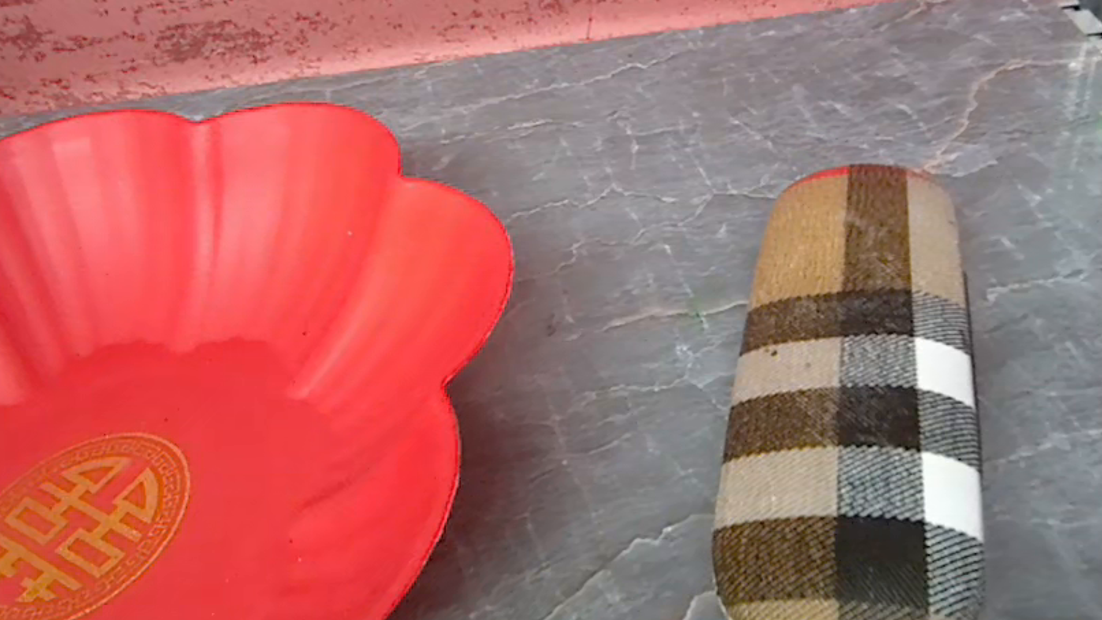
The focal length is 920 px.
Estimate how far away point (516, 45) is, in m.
0.48
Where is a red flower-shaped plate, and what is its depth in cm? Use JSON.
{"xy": [15, 457], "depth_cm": 28.5}
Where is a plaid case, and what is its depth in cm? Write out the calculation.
Position in the image: (845, 513)
Endpoints: (729, 422), (975, 422)
Apparent size = 975 - 729 = 246 px
True size: about 5.9 cm
Depth = focal length * true size / apparent size = 920 * 5.9 / 246 = 22.1 cm
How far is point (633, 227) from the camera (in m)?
0.35
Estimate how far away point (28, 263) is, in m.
0.31
